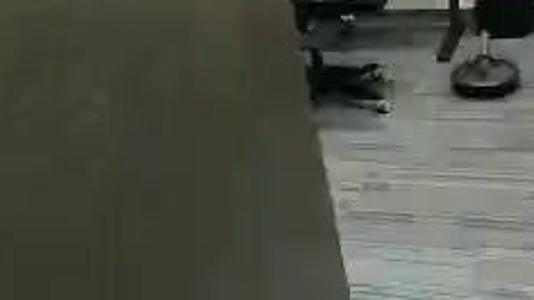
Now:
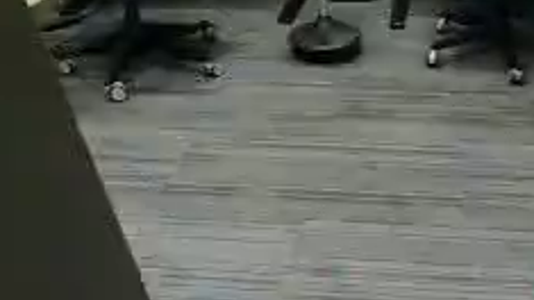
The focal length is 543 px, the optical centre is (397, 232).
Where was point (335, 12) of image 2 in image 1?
[494, 50]
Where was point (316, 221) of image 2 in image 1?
[493, 248]
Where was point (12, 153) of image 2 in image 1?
[304, 185]
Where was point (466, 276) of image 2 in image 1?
out of view
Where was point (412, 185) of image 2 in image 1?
out of view
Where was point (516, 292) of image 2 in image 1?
out of view
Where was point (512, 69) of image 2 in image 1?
out of view
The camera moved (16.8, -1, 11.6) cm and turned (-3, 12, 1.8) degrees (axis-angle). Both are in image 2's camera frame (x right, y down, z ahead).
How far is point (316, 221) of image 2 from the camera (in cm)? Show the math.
Match in image 1: (493, 248)
Lens distortion: small
Without the rotation = (493, 248) rotated by (3, -12, -1.8) degrees = (378, 218)
Disparity in x = 378 - 316 = 62 px
Pixels from centre = 378 - 397 = -19 px
Depth = (focal length · move right - pixels from centre · move ahead) / disparity = (543 · 16.8 - (-19) · 11.6) / 62 = (9122.4 - (-220.4)) / 62 = 9342.8 / 62 = 150.7 cm
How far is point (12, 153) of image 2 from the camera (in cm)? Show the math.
Match in image 1: (304, 185)
Lens distortion: small
Without the rotation = (304, 185) rotated by (3, -12, -1.8) degrees = (178, 157)
Disparity in x = 178 - 12 = 166 px
Pixels from centre = 178 - 397 = -219 px
Depth = (focal length · move right - pixels from centre · move ahead) / disparity = (543 · 16.8 - (-219) · 11.6) / 166 = (9122.4 - (-2540.4)) / 166 = 11662.8 / 166 = 70.3 cm
